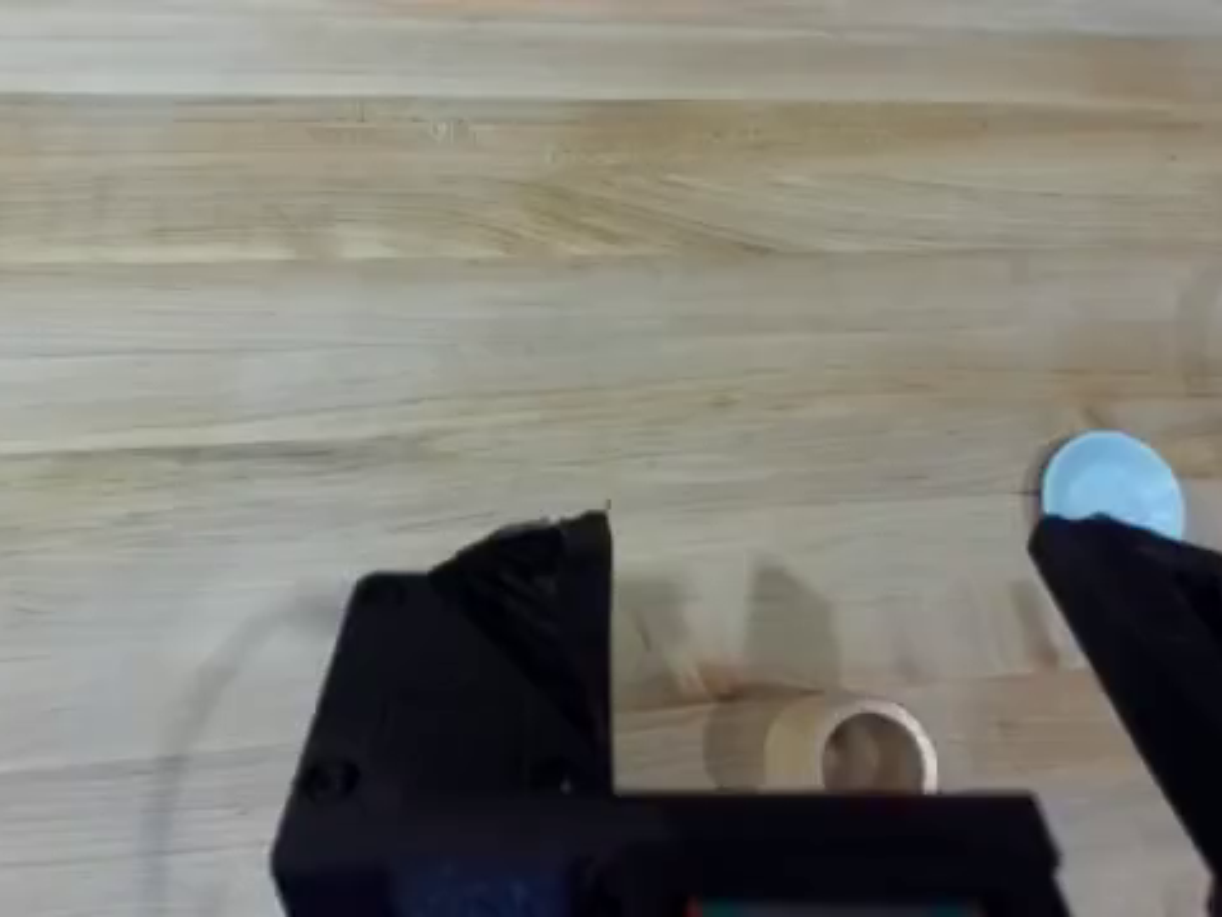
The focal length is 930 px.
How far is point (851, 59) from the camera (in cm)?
53.1
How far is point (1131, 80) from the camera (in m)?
0.555
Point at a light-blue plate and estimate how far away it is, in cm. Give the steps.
Pixel: (1111, 480)
Endpoints: (1047, 466), (1180, 492)
Size in the image = sqrt((1180 - 1047)^2 + (492 - 466)^2) = 136 px
True size ≈ 7.3 cm
Depth = focal length * true size / size in the image = 930 * 7.3 / 136 = 49.9 cm
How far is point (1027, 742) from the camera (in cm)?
45.4
